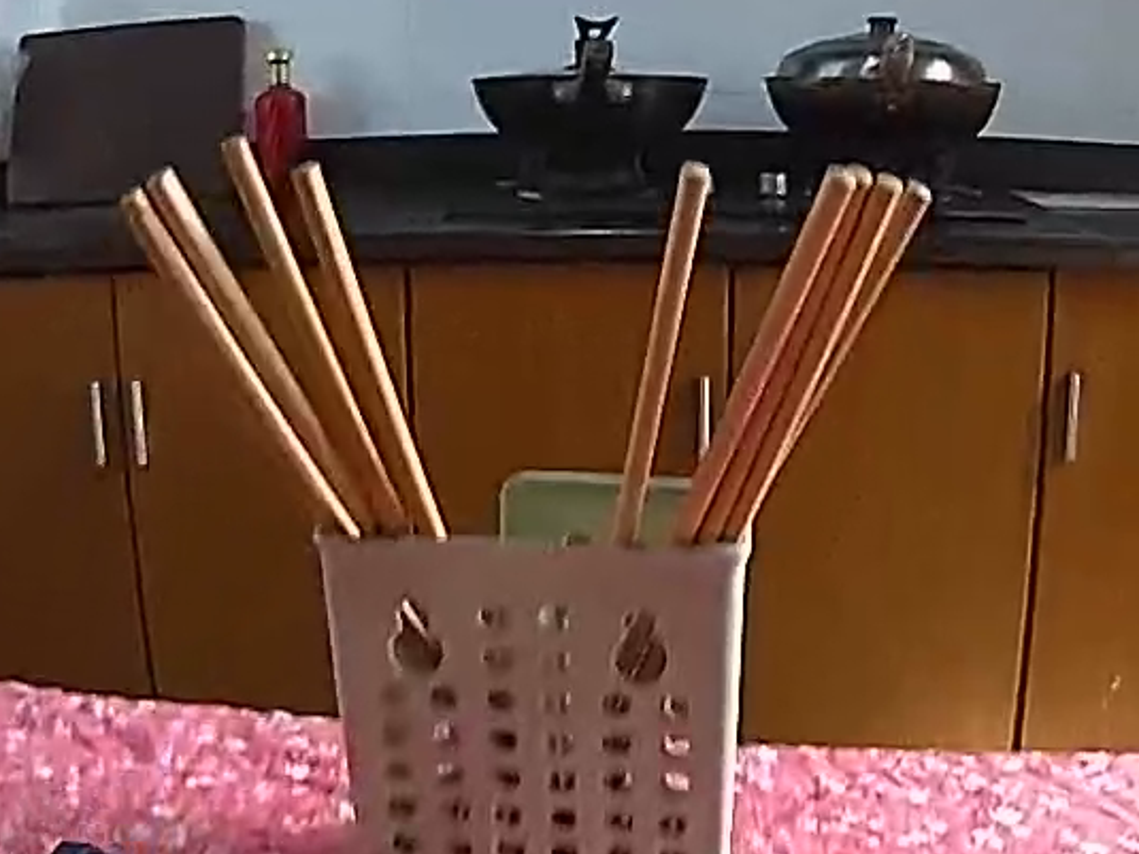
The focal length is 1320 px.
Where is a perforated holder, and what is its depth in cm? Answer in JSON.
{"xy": [533, 705], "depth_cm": 40.1}
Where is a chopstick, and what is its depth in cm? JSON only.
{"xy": [307, 465], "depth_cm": 37.5}
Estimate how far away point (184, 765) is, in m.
0.524
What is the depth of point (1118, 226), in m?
1.592
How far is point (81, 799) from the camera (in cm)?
48.7
